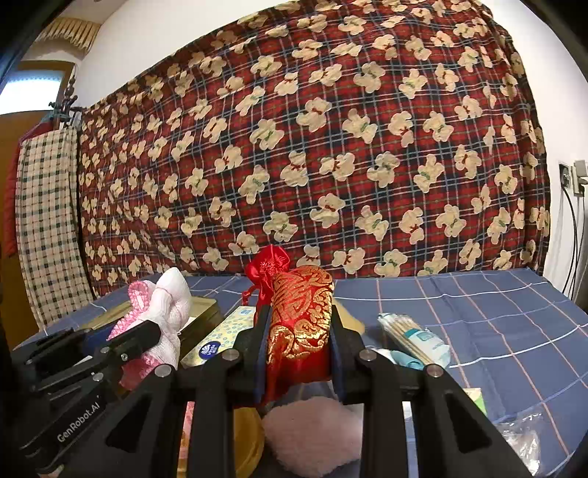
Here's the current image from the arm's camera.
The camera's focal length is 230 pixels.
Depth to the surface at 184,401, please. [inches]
Approximately 2.4 in.
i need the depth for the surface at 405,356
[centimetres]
Approximately 17.9 cm.
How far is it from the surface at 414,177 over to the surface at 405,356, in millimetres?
Approximately 370 mm.
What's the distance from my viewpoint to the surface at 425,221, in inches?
Approximately 16.7 in.
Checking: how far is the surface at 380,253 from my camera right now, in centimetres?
Approximately 47.0 cm.
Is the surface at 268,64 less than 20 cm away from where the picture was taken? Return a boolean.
False
